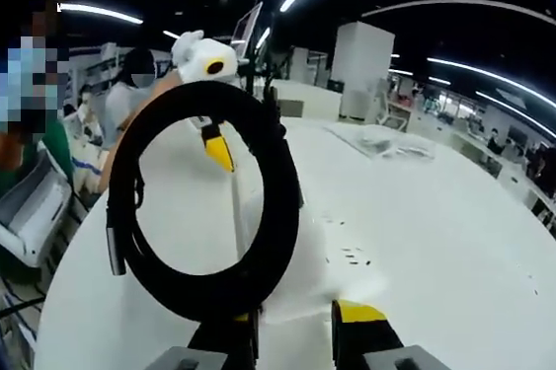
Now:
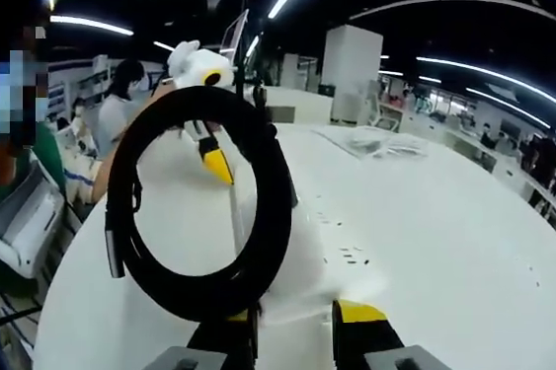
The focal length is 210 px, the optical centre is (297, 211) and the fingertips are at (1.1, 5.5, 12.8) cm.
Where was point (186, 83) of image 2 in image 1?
[189, 72]
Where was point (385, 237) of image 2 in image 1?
[392, 237]
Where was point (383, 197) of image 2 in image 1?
[391, 198]
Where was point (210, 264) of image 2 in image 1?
[213, 263]
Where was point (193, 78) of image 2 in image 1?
[196, 66]
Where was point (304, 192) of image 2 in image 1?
[310, 191]
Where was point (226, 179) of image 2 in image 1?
[227, 166]
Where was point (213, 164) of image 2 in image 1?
[215, 151]
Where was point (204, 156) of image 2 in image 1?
[206, 143]
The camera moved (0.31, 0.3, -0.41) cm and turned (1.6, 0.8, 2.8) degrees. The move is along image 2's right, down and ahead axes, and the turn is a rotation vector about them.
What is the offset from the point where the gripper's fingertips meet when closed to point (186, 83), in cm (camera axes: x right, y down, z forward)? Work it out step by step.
In image 1: (189, 72)
Lens distortion: too large to triangulate
Depth: about 19.4 cm
Right of the camera: about -13.6 cm
Down from the camera: about -15.8 cm
From the fingertips = (right, down, depth) - fingertips = (-13.6, -15.8, 19.4) - (1.1, 5.5, 12.8) = (-14.7, -21.3, 6.6) cm
Is that point where the fingertips would close? no
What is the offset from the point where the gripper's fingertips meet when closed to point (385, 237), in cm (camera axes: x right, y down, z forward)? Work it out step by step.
In image 1: (392, 237)
Lens distortion: small
With the camera's turn undone = (392, 237) rotated by (-1.6, -0.8, -2.8) degrees = (390, 238)
Shift in x = 390 - 385 = 5 px, too small to triangulate
Depth: about 20.8 cm
Right of the camera: about 9.4 cm
Down from the camera: about 2.7 cm
From the fingertips = (right, down, depth) - fingertips = (9.4, 2.7, 20.8) - (1.1, 5.5, 12.8) = (8.3, -2.8, 8.0) cm
Is that point where the fingertips would close? no
